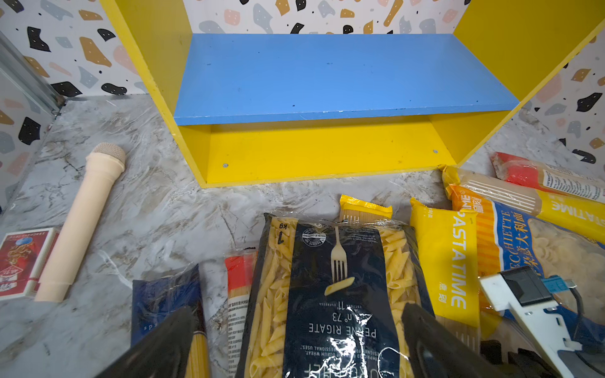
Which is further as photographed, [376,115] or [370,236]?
[376,115]

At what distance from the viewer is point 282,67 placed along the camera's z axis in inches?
12.75

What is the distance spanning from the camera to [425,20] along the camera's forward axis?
0.505 meters

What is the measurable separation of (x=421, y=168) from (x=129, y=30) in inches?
18.27

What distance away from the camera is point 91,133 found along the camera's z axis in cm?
42.6

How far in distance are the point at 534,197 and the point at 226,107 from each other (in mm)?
513

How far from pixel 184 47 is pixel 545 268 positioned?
589 mm

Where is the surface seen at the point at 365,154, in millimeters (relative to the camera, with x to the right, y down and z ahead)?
(134, -84, 427)

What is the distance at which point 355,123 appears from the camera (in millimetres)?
468

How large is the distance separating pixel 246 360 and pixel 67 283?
0.884 feet

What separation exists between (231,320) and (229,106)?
0.814 ft

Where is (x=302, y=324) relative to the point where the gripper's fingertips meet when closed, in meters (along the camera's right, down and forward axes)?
(0.004, 0.066, 0.118)

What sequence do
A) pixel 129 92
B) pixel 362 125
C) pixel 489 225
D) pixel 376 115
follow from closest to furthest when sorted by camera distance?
1. pixel 376 115
2. pixel 489 225
3. pixel 362 125
4. pixel 129 92

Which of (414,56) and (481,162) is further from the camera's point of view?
(481,162)

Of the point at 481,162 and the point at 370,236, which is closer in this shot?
the point at 370,236

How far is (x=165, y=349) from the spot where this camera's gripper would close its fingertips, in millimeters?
50

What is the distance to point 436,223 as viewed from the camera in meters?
0.301

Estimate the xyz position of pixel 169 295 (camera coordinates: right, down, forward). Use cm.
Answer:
(-16.1, 11.1, 26.5)

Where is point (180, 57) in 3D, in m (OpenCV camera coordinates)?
(-0.164, -0.184, 0.295)

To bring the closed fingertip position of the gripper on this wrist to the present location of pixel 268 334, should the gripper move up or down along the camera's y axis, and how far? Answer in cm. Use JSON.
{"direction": "down", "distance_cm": 7.3}

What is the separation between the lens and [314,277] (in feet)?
0.774

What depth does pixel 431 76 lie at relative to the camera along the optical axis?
1.100 ft

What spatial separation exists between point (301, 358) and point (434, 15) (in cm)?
69.6

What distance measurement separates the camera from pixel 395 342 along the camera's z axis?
0.210 meters

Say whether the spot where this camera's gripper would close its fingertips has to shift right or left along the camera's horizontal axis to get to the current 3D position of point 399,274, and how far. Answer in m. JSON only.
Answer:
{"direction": "right", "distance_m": 0.118}

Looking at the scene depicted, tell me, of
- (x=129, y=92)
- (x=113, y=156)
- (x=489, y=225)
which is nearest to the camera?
(x=489, y=225)

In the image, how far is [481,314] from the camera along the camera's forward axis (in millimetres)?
278
